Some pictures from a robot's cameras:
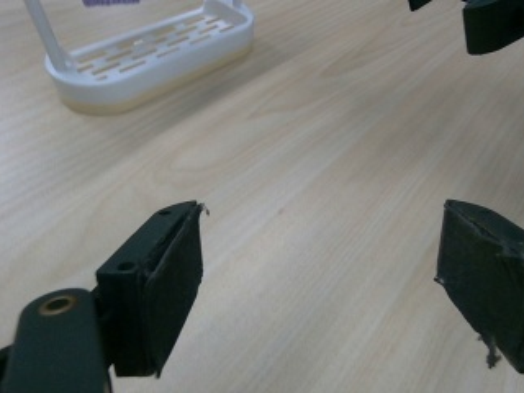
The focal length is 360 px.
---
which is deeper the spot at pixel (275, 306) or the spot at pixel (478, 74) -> The spot at pixel (478, 74)
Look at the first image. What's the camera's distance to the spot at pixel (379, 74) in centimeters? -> 30.6 cm
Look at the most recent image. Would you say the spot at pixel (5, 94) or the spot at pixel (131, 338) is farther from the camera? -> The spot at pixel (5, 94)
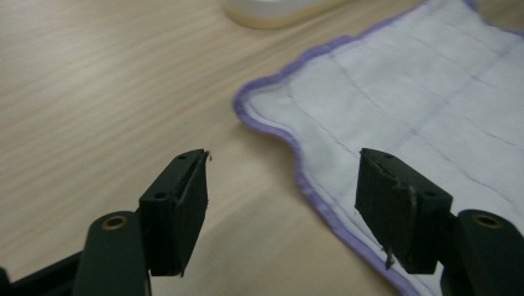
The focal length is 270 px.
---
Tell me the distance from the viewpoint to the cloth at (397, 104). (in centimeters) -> 18.6 cm
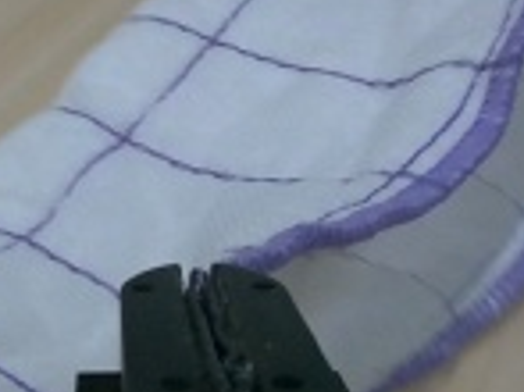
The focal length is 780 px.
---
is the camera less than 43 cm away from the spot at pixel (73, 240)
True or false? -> True
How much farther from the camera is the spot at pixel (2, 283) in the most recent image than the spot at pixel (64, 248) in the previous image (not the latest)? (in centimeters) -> 5.2 cm
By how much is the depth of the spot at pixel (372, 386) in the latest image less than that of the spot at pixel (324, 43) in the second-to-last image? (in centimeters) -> 4.3 cm
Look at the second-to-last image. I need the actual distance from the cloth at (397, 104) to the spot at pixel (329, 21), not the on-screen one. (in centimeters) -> 9.6 cm
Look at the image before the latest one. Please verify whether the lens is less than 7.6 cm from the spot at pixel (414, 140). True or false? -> False
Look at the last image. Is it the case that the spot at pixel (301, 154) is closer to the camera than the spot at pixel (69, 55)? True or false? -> True
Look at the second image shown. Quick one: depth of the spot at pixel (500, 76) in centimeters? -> 20.7 cm
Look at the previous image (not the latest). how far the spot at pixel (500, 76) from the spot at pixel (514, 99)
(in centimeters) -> 2.3 cm
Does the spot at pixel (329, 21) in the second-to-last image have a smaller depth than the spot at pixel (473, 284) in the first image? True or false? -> False
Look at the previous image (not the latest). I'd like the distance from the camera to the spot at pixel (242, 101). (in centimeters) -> 17.6 cm
